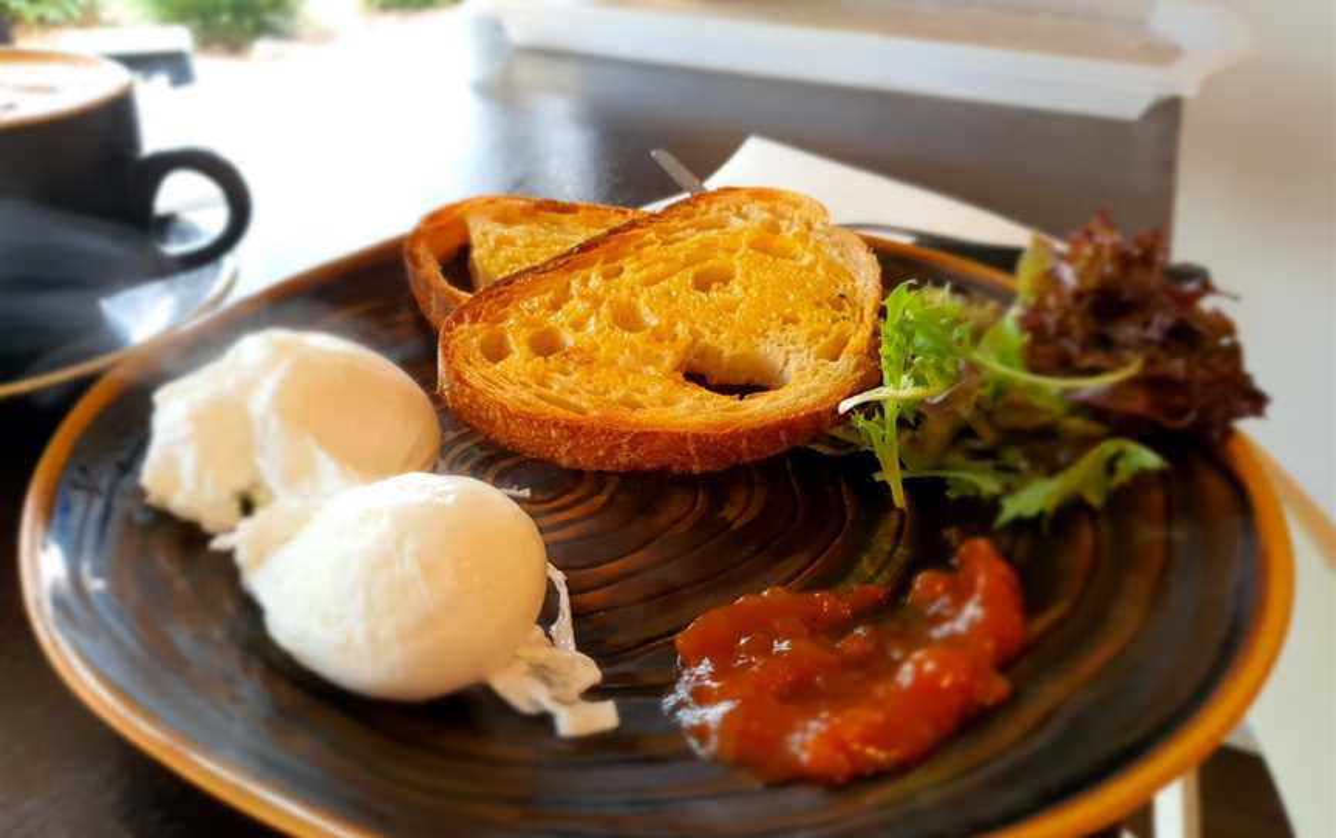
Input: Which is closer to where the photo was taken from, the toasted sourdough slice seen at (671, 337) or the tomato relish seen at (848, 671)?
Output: the tomato relish
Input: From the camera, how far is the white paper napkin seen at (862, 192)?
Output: 59.8 centimeters
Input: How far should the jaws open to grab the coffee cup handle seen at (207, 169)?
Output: 3.0 centimeters
